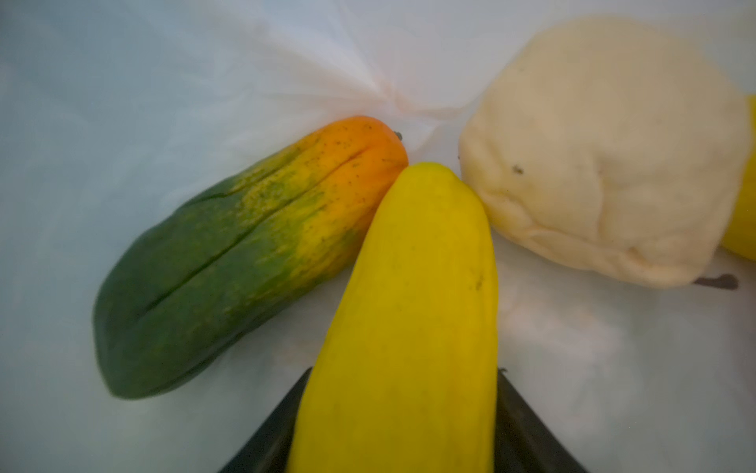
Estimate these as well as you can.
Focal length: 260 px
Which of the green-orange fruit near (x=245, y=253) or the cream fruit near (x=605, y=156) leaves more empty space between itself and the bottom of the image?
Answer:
the cream fruit
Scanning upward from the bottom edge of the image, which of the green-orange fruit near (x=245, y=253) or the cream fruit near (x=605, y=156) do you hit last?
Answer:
the cream fruit
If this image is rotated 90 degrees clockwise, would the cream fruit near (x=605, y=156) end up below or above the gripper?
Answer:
below
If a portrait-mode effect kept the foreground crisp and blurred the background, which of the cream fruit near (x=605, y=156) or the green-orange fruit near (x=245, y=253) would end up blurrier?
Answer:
the green-orange fruit
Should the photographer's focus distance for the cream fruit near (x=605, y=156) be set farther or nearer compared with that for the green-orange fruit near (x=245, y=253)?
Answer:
nearer
